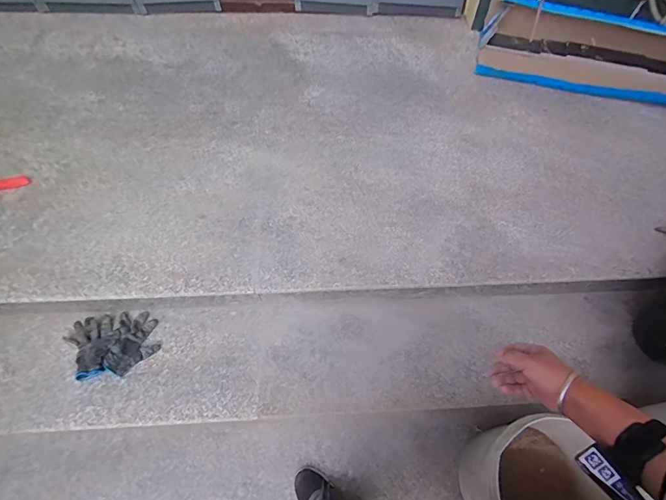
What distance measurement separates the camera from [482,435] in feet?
3.724

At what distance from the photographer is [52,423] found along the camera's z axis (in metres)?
1.070

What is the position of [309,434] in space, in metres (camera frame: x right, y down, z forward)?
(-0.067, 0.561, 1.151)

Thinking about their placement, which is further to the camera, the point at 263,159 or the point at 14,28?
the point at 14,28

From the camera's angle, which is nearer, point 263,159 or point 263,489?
point 263,489

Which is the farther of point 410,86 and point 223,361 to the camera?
point 410,86

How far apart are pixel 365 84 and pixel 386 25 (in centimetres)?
36.7

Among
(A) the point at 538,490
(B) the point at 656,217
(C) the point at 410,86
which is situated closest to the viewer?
(A) the point at 538,490

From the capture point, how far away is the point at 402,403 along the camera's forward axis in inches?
41.34

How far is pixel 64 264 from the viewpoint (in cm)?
112.5

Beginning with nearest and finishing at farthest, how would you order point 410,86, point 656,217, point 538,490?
1. point 538,490
2. point 656,217
3. point 410,86

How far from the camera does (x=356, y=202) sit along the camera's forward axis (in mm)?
1198

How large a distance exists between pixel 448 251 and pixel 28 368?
124.0 cm

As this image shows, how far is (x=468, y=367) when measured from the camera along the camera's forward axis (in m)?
1.085

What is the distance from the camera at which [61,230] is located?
1.180 meters

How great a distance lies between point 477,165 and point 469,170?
37 mm

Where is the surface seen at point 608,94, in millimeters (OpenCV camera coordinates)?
(1070, -603, 1421)

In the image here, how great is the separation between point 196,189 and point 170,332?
440mm

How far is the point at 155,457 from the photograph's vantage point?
3.814ft

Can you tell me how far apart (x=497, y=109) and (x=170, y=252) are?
121.1 centimetres

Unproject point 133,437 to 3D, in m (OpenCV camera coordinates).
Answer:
(-0.595, 0.565, 1.186)

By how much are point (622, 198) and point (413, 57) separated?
0.913 m

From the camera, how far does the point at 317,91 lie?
4.676ft
